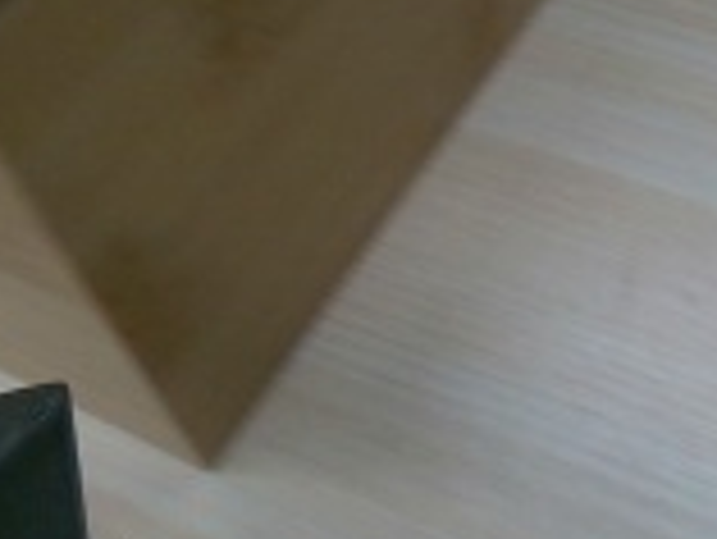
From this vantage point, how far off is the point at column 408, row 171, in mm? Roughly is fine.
162 mm.
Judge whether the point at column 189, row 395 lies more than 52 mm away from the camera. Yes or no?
yes
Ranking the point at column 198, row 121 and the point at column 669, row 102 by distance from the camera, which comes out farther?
The point at column 669, row 102 sits farther back.
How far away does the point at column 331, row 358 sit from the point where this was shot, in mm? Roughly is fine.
That's 147 mm.
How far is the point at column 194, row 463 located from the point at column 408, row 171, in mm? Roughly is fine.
Straight line: 58 mm.
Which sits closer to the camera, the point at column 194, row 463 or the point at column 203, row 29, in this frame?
The point at column 203, row 29 is closer.
